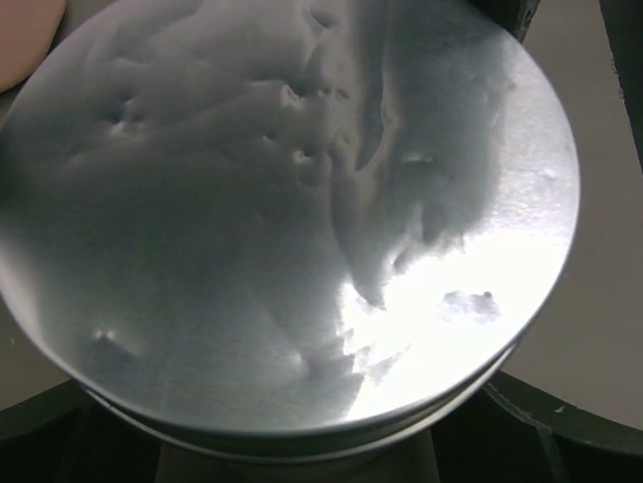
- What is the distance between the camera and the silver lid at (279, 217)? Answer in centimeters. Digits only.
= 6.2
